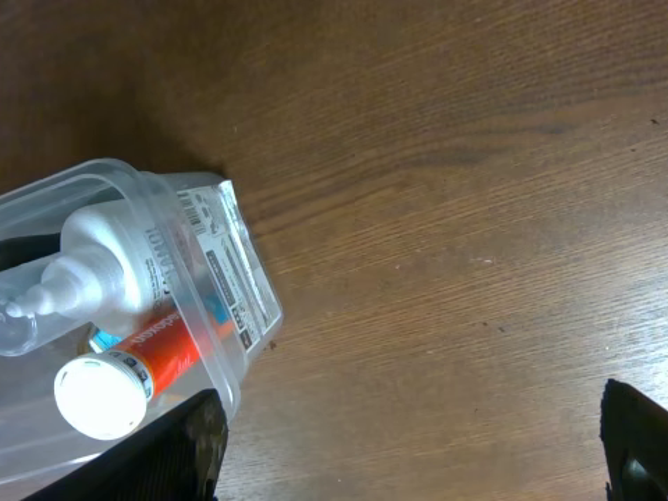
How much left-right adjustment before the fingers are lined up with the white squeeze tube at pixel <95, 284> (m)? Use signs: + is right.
-0.124
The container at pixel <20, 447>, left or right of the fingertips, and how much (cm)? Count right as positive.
-30.9
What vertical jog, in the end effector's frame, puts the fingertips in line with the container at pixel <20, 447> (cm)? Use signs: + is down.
22.9
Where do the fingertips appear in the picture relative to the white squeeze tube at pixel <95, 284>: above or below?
below
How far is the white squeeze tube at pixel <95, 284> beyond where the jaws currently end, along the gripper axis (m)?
0.089
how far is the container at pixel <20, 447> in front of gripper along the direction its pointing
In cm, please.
19.2
